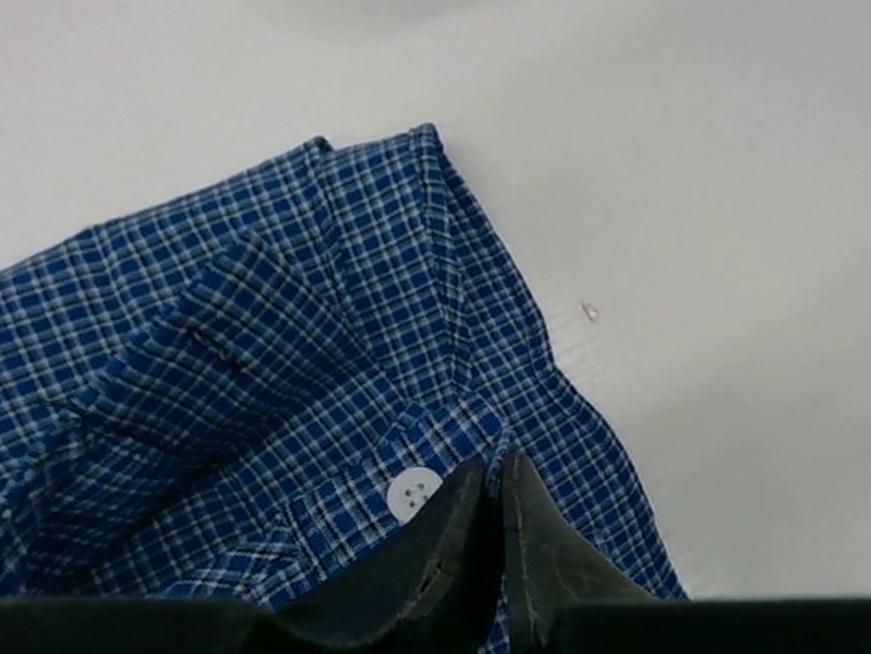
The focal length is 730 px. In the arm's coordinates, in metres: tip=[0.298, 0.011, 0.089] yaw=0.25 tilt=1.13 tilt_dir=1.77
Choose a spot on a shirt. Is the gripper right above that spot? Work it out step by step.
Shirt: at (181, 405)
Going straight down, the gripper lands at: (494, 476)
Offset right in the picture ≈ -0.077 m
Offset up in the picture ≈ 0.023 m
Picture right, in the arm's axes = (cos(yaw), sin(yaw)) = (cos(0.25), sin(0.25)) = (0.969, 0.247)
Picture up, in the arm's axes = (-sin(yaw), cos(yaw)) = (-0.247, 0.969)
Move = offset right × picture right + offset up × picture up = -0.077 × (0.969, 0.247) + 0.023 × (-0.247, 0.969) = (-0.080, 0.003) m
Goal = tip + move = (0.298, 0.011) + (-0.080, 0.003) = (0.218, 0.014) m
Distance to move = √((-0.080)² + 0.003²) = 0.080 m
Lined up (within 0.02 m)? 0.080 ≥ 0.02, so no
